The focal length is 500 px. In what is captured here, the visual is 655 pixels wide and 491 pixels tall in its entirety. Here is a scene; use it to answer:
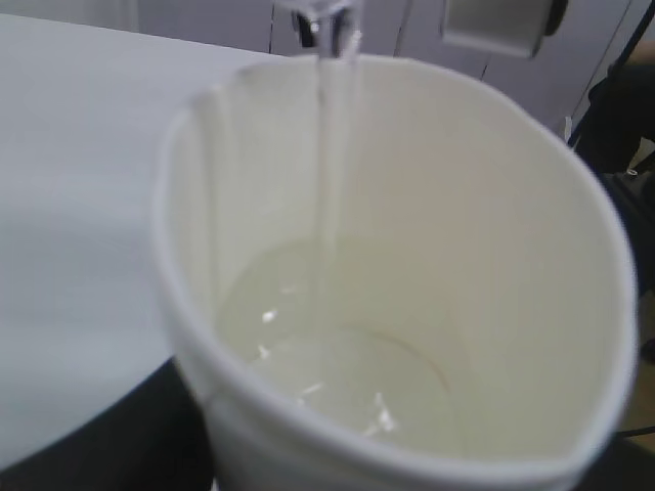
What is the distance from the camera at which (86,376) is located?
0.19m

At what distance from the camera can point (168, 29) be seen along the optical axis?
4.595ft

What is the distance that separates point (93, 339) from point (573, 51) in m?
1.66

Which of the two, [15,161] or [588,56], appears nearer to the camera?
[15,161]

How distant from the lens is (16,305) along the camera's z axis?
0.696 feet

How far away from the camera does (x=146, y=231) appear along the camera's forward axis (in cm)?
25.6

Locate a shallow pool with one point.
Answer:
[339,374]

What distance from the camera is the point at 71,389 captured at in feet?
0.62

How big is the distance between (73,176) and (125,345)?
124 millimetres

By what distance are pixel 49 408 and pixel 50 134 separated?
0.19 m

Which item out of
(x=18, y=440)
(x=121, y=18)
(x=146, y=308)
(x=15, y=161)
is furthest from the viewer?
(x=121, y=18)

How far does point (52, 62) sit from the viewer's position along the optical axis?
381 millimetres

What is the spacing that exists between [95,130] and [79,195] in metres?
0.07

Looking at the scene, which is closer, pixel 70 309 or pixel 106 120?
pixel 70 309

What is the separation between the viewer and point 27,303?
21.4cm

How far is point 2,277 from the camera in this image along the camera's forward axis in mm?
222

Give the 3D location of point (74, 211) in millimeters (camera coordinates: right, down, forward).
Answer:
(-131, -9, 262)

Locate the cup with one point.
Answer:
[429,235]

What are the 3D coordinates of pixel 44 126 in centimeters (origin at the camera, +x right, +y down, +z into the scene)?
(-17.6, -6.4, 31.5)
